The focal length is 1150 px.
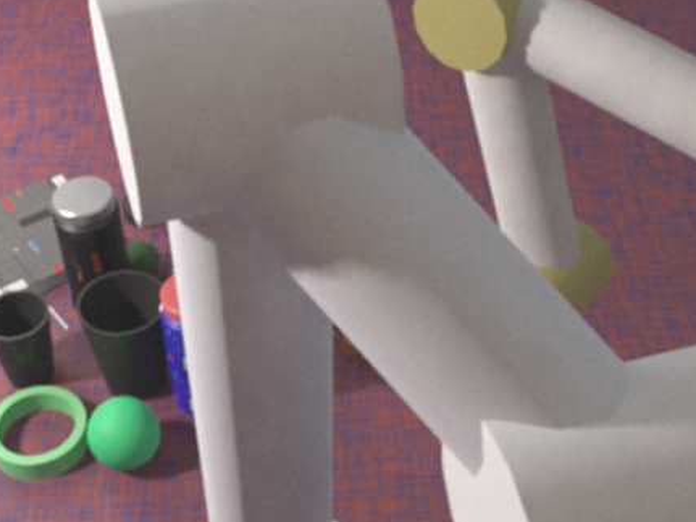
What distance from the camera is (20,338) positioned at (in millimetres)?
1055

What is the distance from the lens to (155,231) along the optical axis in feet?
4.239

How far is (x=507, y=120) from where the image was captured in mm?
847

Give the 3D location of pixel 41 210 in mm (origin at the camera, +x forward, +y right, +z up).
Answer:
(1290, -351, 58)

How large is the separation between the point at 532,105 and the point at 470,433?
441mm

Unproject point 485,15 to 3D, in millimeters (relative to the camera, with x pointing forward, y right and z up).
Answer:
(786, 91, 165)

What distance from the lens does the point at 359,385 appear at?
112.6cm

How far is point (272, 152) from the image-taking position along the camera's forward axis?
439 millimetres

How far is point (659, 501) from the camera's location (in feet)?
1.408

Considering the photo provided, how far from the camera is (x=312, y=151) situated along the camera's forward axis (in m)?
0.437

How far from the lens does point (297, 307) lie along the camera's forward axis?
0.525 metres

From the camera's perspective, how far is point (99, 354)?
106.0 centimetres

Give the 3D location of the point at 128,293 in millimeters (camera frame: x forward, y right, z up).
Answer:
(1100, -213, -31)
